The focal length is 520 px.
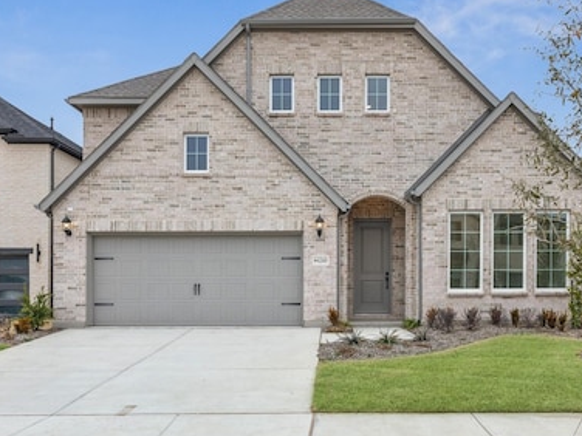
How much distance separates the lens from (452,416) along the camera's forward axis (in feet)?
20.6

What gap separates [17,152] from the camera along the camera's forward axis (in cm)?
1762

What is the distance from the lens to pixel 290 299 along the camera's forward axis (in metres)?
13.7

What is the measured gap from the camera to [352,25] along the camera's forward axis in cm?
1481

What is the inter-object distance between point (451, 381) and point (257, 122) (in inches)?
324

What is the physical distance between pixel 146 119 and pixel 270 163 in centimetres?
340

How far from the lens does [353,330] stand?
1296 centimetres

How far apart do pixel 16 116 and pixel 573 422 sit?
19880 mm

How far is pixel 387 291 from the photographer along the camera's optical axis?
15.0 meters

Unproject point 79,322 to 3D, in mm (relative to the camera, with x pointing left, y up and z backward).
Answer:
(5390, -2680, -13903)

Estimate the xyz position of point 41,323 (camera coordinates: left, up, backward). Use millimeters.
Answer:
(6259, -2667, -13716)

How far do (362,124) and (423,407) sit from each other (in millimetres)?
9811

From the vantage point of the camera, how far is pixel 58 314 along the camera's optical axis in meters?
14.0

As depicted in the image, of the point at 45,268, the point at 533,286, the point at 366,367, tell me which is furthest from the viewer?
the point at 45,268

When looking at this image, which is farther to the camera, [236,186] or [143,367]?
[236,186]

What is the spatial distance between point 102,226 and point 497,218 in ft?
33.7

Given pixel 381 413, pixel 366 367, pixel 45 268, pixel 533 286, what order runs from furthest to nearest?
pixel 45 268 > pixel 533 286 > pixel 366 367 > pixel 381 413

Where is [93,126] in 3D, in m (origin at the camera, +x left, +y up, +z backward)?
(6.12, 2.89, -16.80)

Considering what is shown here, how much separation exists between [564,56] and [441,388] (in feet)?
16.4

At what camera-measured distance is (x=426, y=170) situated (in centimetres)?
1464

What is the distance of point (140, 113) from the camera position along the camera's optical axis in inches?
540

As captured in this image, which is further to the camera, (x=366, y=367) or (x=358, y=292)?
(x=358, y=292)

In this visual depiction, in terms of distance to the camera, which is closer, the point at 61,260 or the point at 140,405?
the point at 140,405
